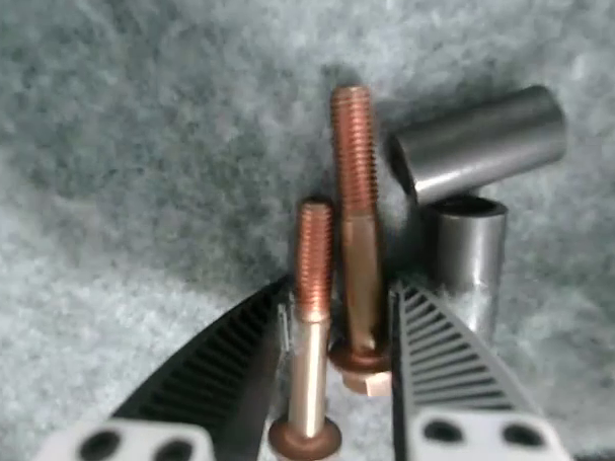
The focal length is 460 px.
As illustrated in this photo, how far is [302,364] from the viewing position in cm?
11.6

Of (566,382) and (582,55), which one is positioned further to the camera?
(566,382)

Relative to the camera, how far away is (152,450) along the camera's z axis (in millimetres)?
71

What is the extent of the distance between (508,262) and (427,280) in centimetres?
2.3

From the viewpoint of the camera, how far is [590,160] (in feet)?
0.376

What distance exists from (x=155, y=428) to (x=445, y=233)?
7.3 cm

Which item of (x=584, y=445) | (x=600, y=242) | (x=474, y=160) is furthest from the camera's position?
(x=584, y=445)

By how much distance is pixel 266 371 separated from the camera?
0.109 metres

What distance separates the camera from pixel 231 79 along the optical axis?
0.103 meters

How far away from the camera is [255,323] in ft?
0.355

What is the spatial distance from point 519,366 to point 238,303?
0.083 meters

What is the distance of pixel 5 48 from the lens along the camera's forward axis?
0.323ft

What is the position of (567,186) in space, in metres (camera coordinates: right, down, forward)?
(0.066, -0.011, 0.116)

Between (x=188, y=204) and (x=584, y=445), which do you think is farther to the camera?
(x=584, y=445)

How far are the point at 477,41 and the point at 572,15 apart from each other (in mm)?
23

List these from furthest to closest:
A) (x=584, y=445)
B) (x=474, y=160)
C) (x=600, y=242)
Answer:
(x=584, y=445), (x=600, y=242), (x=474, y=160)

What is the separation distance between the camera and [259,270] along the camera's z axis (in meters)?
0.118

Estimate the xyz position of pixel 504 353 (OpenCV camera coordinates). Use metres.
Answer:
(0.056, 0.035, 0.131)

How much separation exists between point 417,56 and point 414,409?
0.247 ft

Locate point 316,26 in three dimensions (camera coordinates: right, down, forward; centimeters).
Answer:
(0.2, -4.5, 10.1)

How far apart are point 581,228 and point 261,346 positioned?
0.288ft

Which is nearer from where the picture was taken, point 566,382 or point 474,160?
point 474,160

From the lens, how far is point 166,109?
0.104 meters
